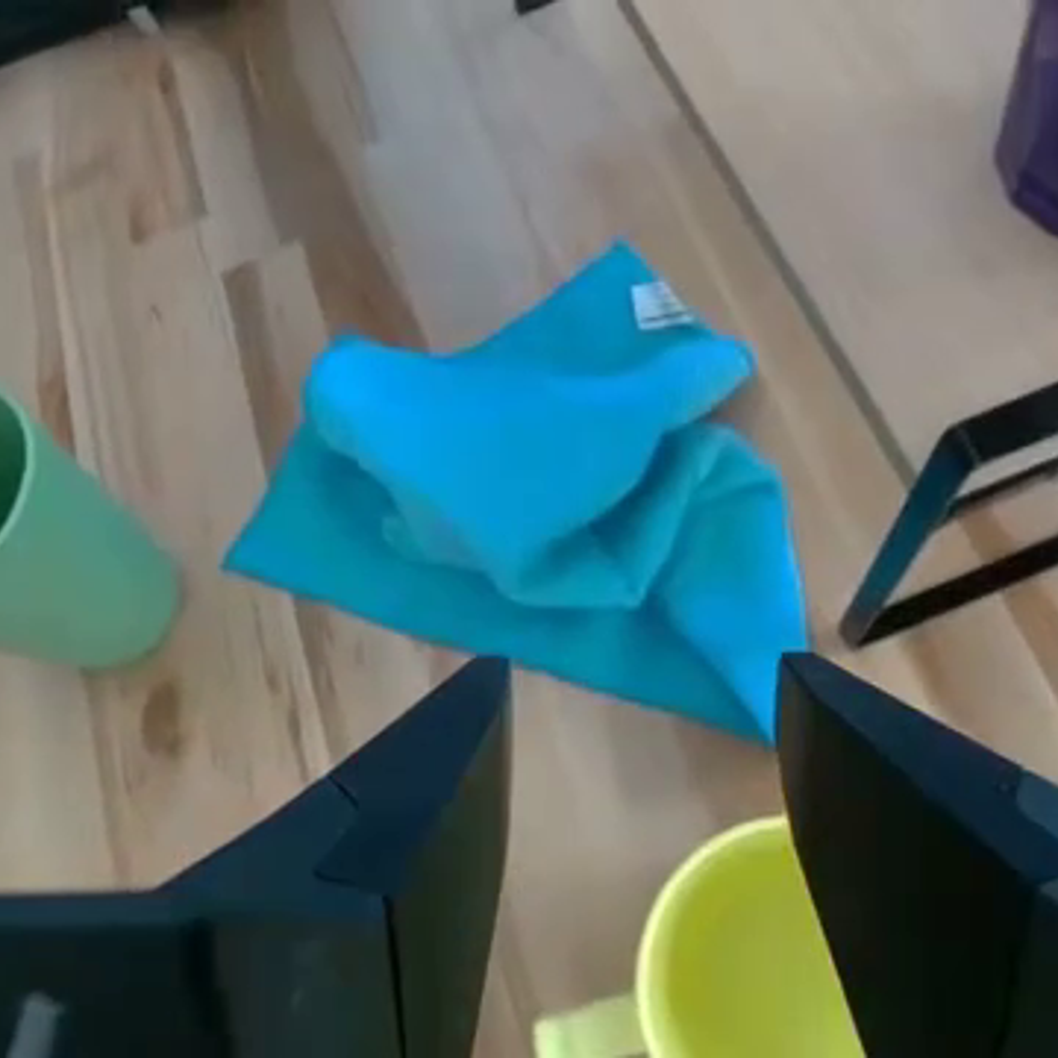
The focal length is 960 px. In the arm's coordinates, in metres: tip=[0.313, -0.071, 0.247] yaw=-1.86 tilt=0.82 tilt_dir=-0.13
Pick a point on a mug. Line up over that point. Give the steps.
Mug: pixel (739, 941)
Spot straight below the gripper: (707, 866)
Gap right in the image ~ 0.007 m
Gap up in the image ~ -0.018 m
Image right, in the arm's axes = (cos(yaw), sin(yaw)) = (cos(-1.86), sin(-1.86)) = (-0.285, -0.958)
Image up, in the arm's axes = (-sin(yaw), cos(yaw)) = (0.958, -0.285)
Move = gap right * image right + gap up * image up = 0.007 * (-0.285, -0.958) + (-0.018) * (0.958, -0.285) = (-0.019, -0.002) m
Goal = tip + move = (0.313, -0.071) + (-0.019, -0.002) = (0.294, -0.073) m
Distance to move = sqrt((-0.019)**2 + (-0.002)**2) = 0.019 m
Lined up already (within 0.02 m)? 0.019 < 0.02, so yes
